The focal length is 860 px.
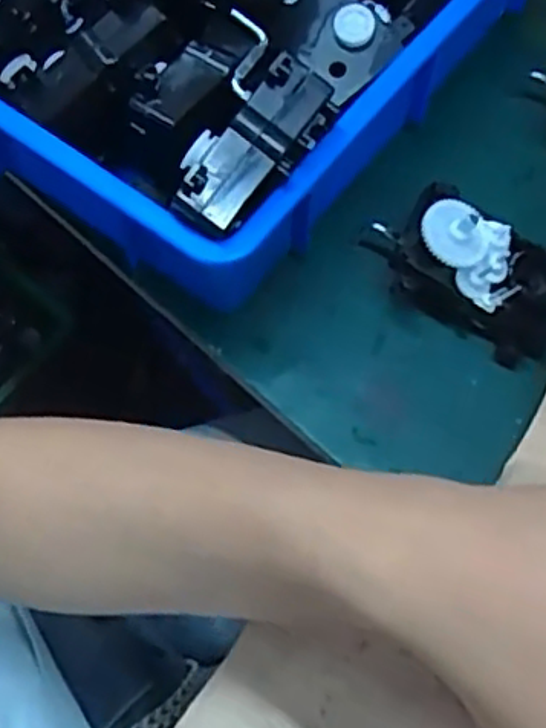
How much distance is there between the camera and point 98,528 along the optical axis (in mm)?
321

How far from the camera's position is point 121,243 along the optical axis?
53.7 cm

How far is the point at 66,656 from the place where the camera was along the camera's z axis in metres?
0.501

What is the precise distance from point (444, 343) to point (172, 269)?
0.563ft

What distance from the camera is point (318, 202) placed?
0.501 metres

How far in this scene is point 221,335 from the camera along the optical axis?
1.724 ft

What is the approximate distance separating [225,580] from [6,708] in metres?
0.234

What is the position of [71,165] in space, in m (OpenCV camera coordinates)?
(-0.113, -0.111, 0.469)

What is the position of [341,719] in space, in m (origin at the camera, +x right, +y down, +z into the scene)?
(0.024, 0.128, 0.324)

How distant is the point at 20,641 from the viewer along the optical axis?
48.6cm

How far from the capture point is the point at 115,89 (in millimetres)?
489

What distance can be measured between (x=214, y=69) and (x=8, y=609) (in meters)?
0.328

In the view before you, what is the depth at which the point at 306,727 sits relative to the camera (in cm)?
33.6

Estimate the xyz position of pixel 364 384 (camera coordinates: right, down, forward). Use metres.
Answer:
(0.053, 0.011, 0.511)

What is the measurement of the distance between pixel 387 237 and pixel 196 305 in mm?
124

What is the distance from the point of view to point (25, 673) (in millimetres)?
478
